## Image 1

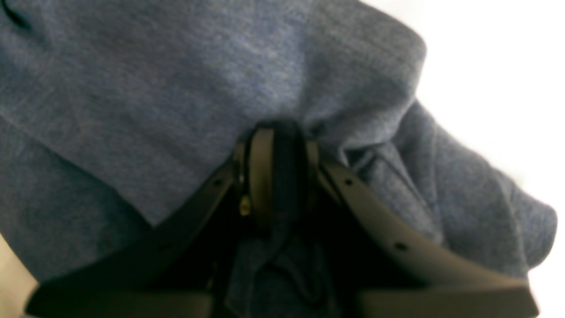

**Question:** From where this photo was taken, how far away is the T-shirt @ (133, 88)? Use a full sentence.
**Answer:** Along the camera's viewing axis, the T-shirt @ (133, 88) is 0.101 m out.

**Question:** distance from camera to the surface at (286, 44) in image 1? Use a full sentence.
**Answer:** The distance from the camera to the surface at (286, 44) in image 1 comes out to 0.094 m.

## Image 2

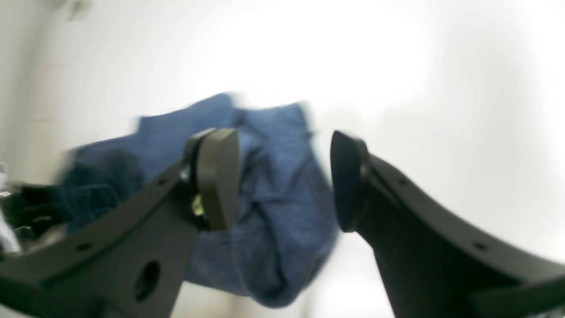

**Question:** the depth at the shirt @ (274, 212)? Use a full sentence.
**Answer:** Looking through the camera, the shirt @ (274, 212) is about 0.191 m away.

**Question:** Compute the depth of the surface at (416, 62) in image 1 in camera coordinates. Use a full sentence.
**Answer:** Seen from the camera, the surface at (416, 62) in image 1 lies at a depth of 0.095 m.

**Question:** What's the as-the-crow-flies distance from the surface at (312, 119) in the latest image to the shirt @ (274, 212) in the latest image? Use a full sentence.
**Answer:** The real-world distance between the surface at (312, 119) in the latest image and the shirt @ (274, 212) in the latest image is approximately 0.090 m.

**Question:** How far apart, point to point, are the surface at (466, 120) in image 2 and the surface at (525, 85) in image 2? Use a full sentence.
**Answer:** Going straight from the surface at (466, 120) in image 2 to the surface at (525, 85) in image 2 covers 0.040 m.

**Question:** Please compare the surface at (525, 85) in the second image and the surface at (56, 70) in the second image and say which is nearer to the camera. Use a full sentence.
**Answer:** When the surface at (525, 85) in the second image and the surface at (56, 70) in the second image are compared by distance to the camera, the closer is the surface at (525, 85) in the second image.

